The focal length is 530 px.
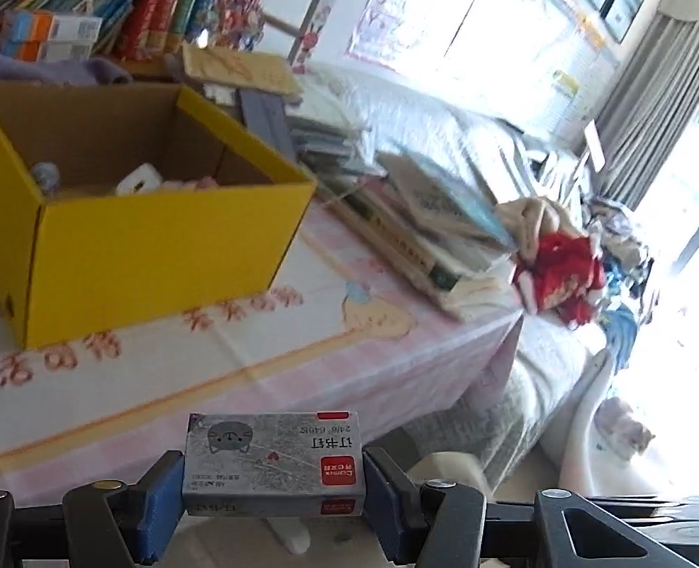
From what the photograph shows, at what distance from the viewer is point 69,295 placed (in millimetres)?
306

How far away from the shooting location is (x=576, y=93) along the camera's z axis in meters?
2.744

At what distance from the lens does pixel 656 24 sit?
2.919 meters

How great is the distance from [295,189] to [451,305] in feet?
0.945

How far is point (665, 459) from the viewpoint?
2.222 meters

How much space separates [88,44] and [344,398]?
2.096 ft

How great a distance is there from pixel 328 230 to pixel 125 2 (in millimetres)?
516

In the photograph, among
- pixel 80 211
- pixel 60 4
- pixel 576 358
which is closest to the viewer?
pixel 80 211

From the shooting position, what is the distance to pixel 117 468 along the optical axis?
276 millimetres

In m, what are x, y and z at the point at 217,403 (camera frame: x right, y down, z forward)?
(-0.092, 0.084, 0.356)

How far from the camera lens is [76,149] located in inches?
18.17

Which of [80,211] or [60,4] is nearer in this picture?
[80,211]

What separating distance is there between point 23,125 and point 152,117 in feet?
0.470

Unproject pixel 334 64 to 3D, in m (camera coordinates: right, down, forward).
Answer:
(-0.027, -0.632, 1.431)

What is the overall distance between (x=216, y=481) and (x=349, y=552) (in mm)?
1187

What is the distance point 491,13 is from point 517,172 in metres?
0.638

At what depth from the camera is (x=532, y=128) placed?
2569 mm

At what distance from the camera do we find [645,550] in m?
0.069

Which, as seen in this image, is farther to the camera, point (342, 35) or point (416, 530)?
point (342, 35)

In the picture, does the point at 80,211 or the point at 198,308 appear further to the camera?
the point at 198,308

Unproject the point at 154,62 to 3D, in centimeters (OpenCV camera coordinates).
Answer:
(-32.5, -39.5, 82.2)

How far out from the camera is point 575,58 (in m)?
2.459

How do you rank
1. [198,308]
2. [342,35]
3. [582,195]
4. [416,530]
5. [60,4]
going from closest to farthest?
1. [416,530]
2. [198,308]
3. [60,4]
4. [342,35]
5. [582,195]
